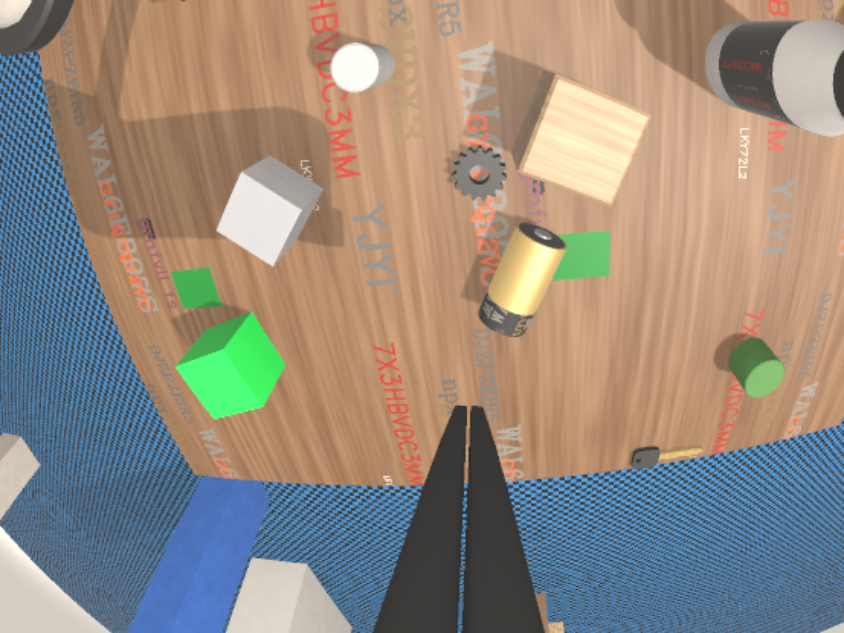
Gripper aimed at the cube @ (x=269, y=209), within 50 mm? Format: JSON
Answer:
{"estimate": false}
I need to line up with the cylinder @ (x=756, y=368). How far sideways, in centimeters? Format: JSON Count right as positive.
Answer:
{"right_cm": 16.3}
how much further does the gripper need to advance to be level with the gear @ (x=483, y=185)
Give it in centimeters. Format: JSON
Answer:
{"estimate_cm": 10.4}
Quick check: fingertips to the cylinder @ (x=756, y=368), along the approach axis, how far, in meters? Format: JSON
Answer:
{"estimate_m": 0.090}
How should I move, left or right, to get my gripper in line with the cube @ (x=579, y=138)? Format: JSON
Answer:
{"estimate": "right"}
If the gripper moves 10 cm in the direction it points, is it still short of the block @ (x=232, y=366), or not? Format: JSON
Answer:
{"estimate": false}
